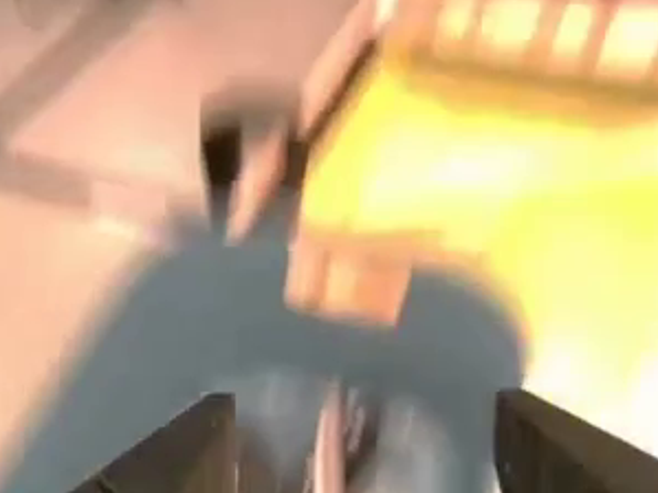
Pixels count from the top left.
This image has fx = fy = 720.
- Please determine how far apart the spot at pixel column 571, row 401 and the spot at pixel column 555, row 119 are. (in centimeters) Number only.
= 21.3
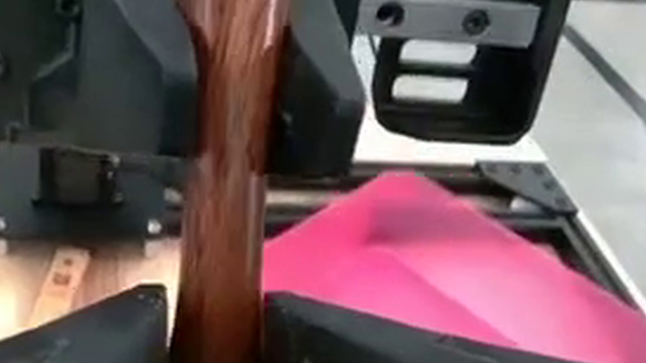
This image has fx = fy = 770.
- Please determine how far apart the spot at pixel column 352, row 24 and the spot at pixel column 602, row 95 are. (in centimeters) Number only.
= 273.2
